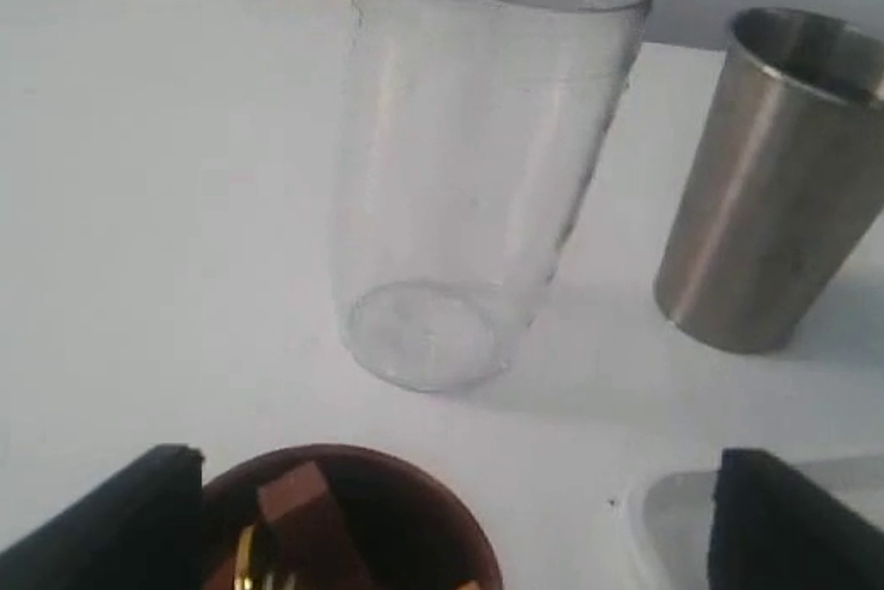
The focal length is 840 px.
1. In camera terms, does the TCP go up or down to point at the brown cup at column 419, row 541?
down
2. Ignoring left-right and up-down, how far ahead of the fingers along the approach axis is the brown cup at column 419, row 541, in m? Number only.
0.06
